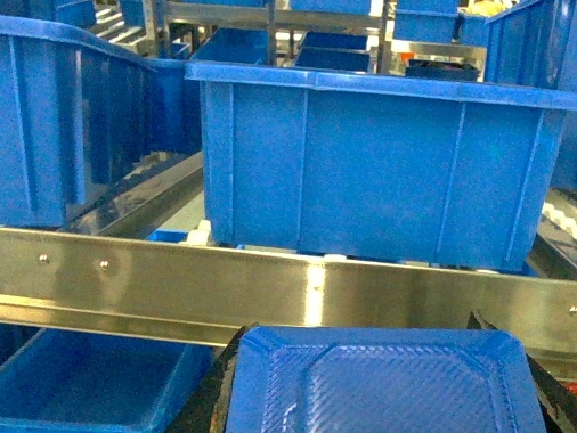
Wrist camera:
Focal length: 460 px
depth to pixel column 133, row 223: 49.5 centimeters
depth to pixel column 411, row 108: 38.7 centimeters
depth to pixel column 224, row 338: 42.2 centimeters
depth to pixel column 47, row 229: 43.9 centimeters
